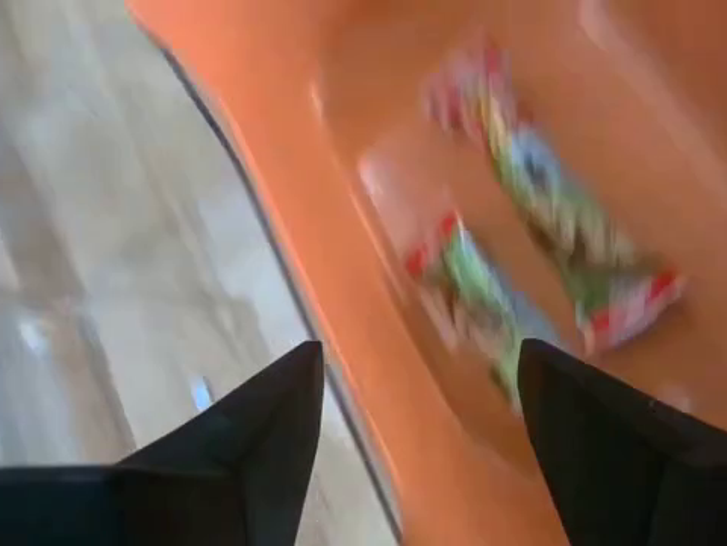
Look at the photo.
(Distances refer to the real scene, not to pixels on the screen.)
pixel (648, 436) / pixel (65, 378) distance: 31 centimeters.
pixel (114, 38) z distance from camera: 32 centimeters.
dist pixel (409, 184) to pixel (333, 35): 9 centimeters.
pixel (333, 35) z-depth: 25 centimeters.
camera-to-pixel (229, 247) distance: 27 centimeters.
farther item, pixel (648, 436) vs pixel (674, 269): Pixel (674, 269).
